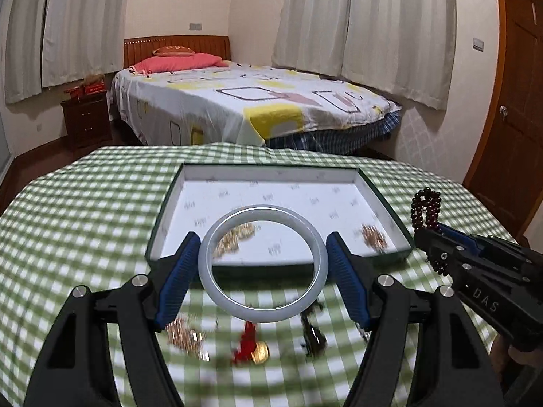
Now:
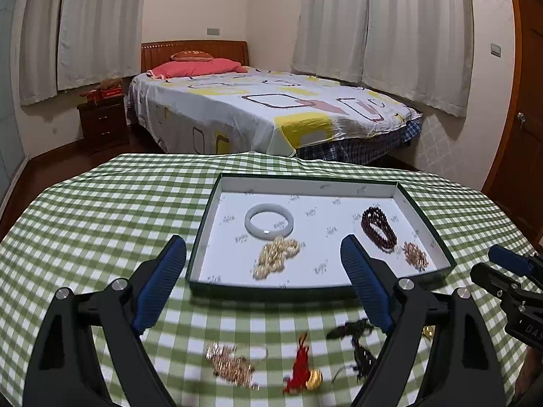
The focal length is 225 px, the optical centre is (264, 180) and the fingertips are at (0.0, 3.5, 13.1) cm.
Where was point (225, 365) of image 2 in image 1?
[177, 334]
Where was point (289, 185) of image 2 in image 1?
[248, 172]
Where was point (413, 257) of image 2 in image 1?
[371, 239]
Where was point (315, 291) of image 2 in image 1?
[265, 269]
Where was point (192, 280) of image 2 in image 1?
[152, 259]
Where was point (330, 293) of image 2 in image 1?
[281, 271]
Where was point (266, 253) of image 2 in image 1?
[222, 235]
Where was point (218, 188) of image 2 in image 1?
[180, 176]
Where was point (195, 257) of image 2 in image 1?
[155, 238]
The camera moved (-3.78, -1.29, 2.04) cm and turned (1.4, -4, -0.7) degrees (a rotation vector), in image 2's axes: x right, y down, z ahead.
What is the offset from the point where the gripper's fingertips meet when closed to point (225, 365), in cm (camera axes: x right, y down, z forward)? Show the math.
In image 1: (177, 334)
Lens distortion: too large to triangulate
Depth: about 14.4 cm
Right of the camera: about -3.4 cm
Down from the camera: about 16.1 cm
Offset = (right, down, depth) - fingertips = (-3.4, 16.1, 14.4) - (0.0, 3.5, 13.1) = (-3.4, 12.6, 1.3) cm
Between the fingers? no
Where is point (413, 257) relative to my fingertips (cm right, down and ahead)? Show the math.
In image 1: (371, 239)
Lens distortion: too large to triangulate
Depth: about 24.9 cm
Right of the camera: about 20.7 cm
Down from the camera: about 10.8 cm
Offset = (right, down, depth) - fingertips = (20.7, 10.8, 24.9) - (0.0, 3.5, 13.1) = (20.7, 7.3, 11.8) cm
Between the fingers? no
